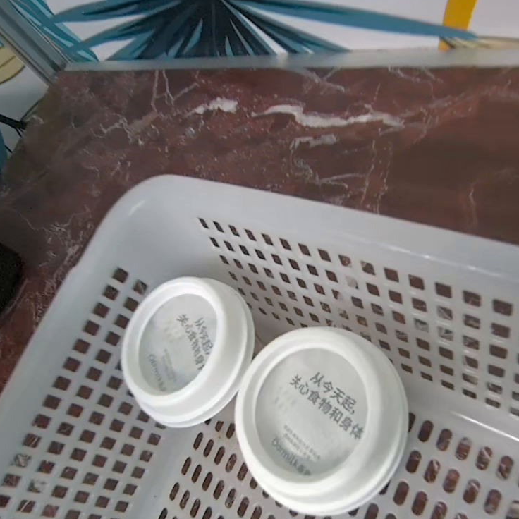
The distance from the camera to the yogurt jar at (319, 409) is twenty centimetres.
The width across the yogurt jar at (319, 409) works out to seven centimetres.
